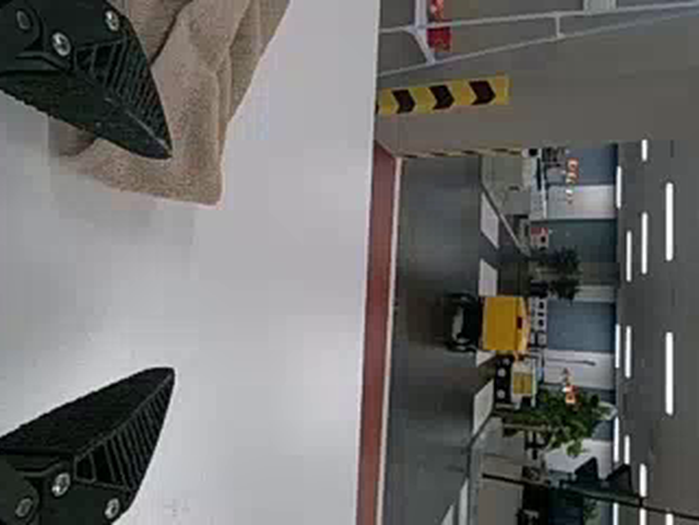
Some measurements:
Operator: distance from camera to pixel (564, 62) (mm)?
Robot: Approximately 1986 millimetres
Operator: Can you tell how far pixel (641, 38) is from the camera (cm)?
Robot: Approximately 187.2 centimetres
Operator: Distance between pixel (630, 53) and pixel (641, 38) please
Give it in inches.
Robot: Approximately 2.8 inches
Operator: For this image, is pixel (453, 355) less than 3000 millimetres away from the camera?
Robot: No
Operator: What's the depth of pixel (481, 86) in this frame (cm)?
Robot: Approximately 213.3 centimetres
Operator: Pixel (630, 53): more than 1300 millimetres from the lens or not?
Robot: Yes
